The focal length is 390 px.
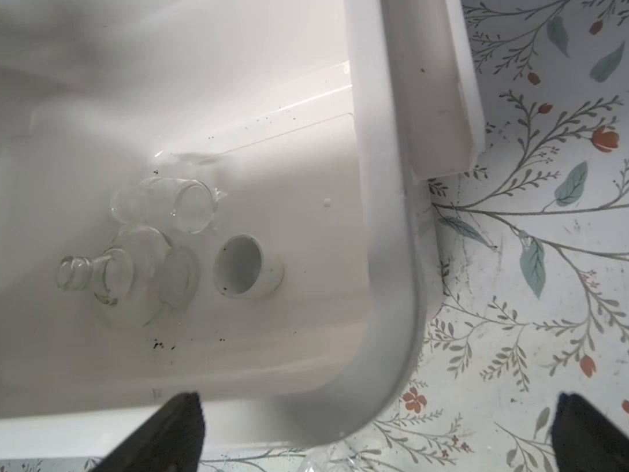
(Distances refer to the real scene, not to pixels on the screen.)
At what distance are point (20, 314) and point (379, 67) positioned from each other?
1.032 feet

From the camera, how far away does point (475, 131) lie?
113 mm

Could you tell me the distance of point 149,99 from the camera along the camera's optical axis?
1.128ft

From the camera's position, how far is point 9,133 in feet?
1.07

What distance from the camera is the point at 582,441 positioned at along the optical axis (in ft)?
0.26

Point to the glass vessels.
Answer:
(160, 205)

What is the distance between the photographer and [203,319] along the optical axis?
358mm

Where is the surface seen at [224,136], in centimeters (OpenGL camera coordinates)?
(-8.1, 9.0, -37.8)

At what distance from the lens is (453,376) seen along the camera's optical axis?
0.25 m

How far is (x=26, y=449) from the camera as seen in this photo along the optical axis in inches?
6.31

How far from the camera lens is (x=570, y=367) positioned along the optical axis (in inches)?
8.45

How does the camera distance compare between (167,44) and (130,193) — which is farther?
(130,193)

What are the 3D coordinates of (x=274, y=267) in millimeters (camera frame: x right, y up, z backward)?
(-28, -21, -302)

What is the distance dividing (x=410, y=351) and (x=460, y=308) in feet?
0.56

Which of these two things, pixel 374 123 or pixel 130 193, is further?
pixel 130 193

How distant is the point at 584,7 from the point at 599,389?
0.24 meters

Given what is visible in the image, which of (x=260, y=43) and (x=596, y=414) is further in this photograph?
(x=260, y=43)

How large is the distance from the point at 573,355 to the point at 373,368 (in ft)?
0.60
